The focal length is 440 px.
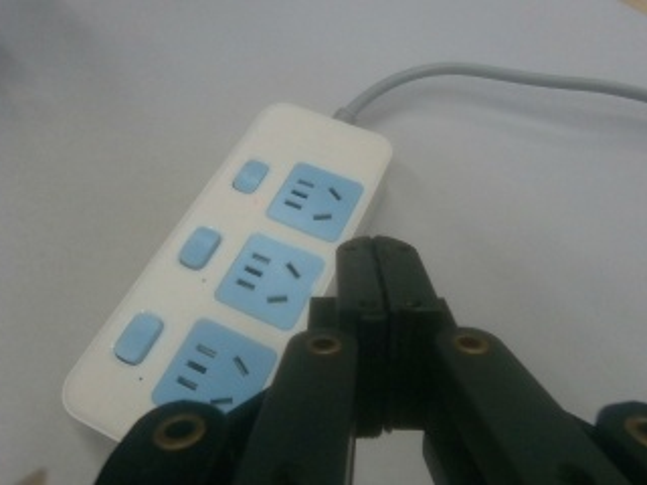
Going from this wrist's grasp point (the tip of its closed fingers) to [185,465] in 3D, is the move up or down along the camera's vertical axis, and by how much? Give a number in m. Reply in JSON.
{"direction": "down", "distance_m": 0.020}

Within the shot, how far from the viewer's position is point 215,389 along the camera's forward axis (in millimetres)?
156

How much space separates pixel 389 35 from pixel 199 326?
0.784 feet

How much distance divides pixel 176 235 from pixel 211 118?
3.96 inches

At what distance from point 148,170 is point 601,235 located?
0.244m

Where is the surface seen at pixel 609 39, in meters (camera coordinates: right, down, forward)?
(0.205, -0.146, 0.308)

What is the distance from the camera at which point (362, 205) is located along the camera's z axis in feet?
0.647

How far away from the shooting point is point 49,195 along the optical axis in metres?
0.230

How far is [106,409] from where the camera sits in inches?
5.98

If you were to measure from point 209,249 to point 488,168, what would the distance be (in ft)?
0.529

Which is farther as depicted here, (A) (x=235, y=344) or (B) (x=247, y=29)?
(B) (x=247, y=29)

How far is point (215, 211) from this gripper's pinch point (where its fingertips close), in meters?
0.102

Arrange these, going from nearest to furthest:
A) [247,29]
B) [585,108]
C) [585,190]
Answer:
[585,190] → [585,108] → [247,29]

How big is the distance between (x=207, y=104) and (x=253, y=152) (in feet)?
0.251

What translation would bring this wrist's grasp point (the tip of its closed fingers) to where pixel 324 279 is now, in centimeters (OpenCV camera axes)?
(-1.1, 0.9, 6.6)

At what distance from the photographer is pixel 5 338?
193 mm

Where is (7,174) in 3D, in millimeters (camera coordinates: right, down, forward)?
(-168, -36, 236)

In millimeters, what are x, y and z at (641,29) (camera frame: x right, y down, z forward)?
(234, -157, 315)

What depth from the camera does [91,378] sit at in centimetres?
15.7

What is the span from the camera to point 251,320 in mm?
169

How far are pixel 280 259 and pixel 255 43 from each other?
18.0cm

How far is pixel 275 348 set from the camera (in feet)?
0.536

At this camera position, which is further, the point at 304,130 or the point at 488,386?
the point at 304,130

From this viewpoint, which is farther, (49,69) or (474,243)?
(49,69)

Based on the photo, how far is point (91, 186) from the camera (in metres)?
0.234

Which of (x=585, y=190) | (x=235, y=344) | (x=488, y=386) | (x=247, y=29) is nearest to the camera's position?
(x=488, y=386)

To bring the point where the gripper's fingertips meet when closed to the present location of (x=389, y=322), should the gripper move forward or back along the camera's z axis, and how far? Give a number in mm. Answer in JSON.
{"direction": "back", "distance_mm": 30}
